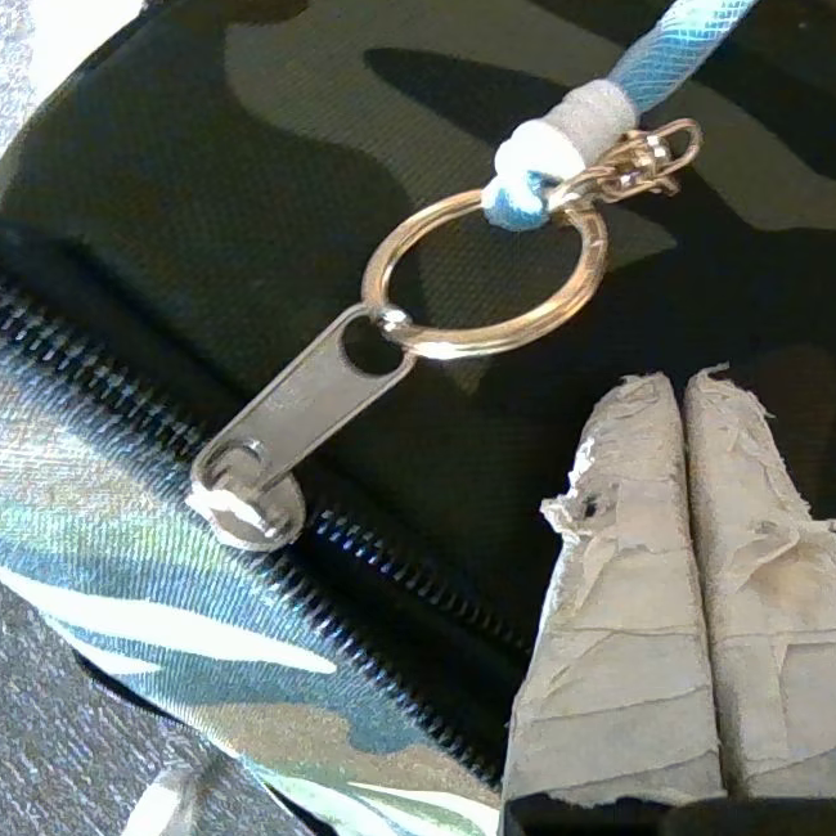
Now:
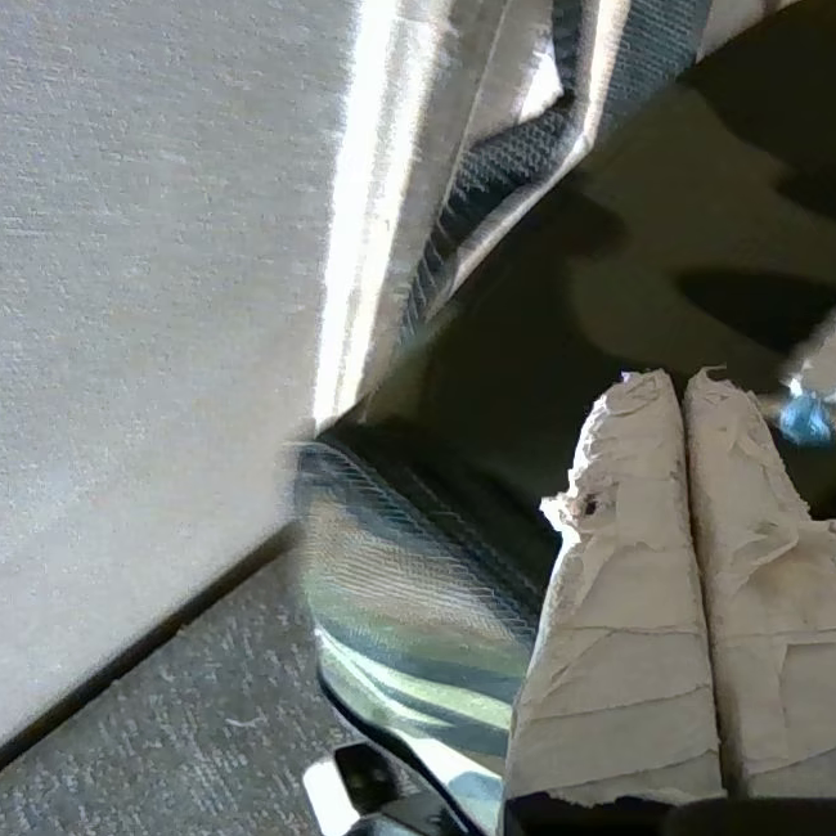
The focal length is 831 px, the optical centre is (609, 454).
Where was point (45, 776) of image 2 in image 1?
out of view
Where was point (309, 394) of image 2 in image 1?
hidden
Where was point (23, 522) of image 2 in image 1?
out of view
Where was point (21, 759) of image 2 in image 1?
out of view
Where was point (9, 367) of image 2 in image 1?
out of view
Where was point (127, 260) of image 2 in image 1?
out of view
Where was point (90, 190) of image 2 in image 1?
out of view
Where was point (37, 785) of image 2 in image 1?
out of view
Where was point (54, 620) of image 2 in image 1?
out of view
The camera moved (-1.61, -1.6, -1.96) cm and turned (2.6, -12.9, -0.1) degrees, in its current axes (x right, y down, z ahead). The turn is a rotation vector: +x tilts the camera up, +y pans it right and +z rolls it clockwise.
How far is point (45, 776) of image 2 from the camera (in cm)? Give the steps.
Same point in image 1: out of view, so can't triangulate
Depth ≈ 60.7 cm
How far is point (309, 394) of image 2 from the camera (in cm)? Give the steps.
Same point in image 1: hidden, so can't triangulate
Depth ≈ 49.2 cm
